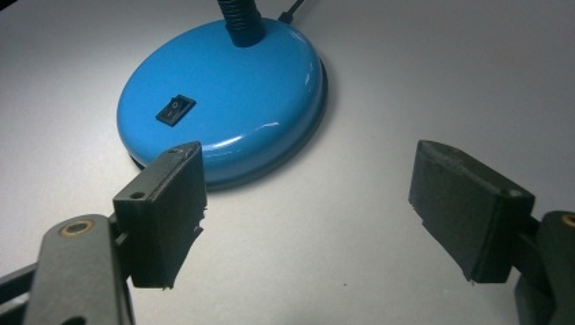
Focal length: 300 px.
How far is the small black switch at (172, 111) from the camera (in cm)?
17.6
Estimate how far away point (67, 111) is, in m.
0.236
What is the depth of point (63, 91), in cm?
25.3
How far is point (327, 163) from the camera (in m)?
0.166
